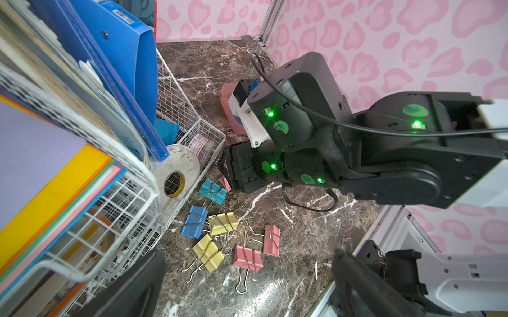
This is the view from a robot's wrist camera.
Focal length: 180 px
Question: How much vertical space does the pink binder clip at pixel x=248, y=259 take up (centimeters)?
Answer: 2.7

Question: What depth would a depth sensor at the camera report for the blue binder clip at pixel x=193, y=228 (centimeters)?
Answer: 31.7

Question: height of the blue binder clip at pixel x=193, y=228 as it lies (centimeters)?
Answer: 2.8

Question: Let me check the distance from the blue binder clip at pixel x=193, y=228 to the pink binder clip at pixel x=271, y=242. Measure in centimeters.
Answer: 15.4

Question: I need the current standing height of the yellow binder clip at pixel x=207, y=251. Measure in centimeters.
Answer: 3.5

